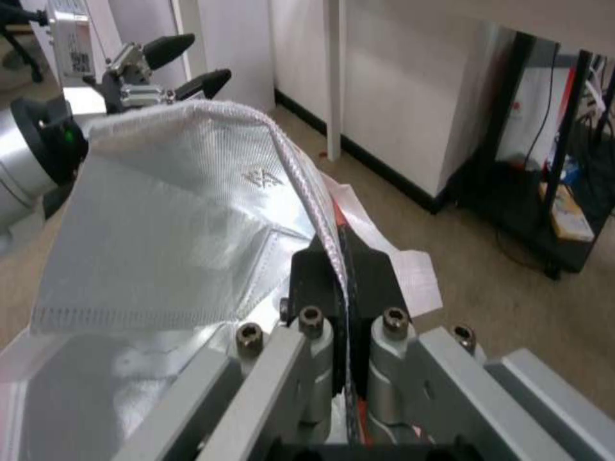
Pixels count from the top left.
**Where along the depth axis is pixel (111, 166), counting from the camera (centimeters)? Answer in a sentence.**
From where the picture was taken, pixel (111, 166) is about 17.0 cm away.

**Which of the two, pixel (292, 32) or pixel (168, 29), is further from the camera? Answer in a sentence.**
Depth comparison of pixel (292, 32) and pixel (168, 29): the farther is pixel (292, 32).

**Is pixel (396, 123) set back farther from the camera than pixel (270, 97)? (Y/N)**
N.

**Roughly how far is pixel (111, 166) from pixel (270, 97) in the actual scene (centimeters)? Answer in a sentence.**
Between pixel (111, 166) and pixel (270, 97), the distance is 141.8 cm.

**How far is pixel (396, 123) located from pixel (168, 29) (centimeters)? Tell me briefly.**
Straight-line distance, pixel (396, 123) to pixel (168, 29): 86.4 cm.

